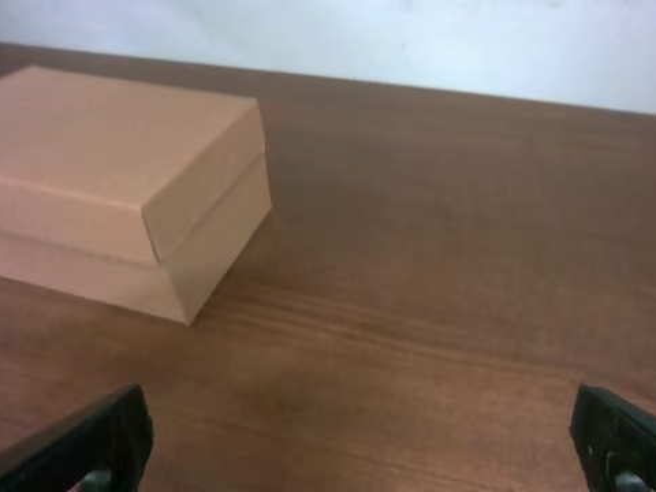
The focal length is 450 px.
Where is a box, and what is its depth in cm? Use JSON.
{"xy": [103, 204], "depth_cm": 23.0}
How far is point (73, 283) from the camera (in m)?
0.299
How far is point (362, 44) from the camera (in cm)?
56.9
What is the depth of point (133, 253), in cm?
24.9
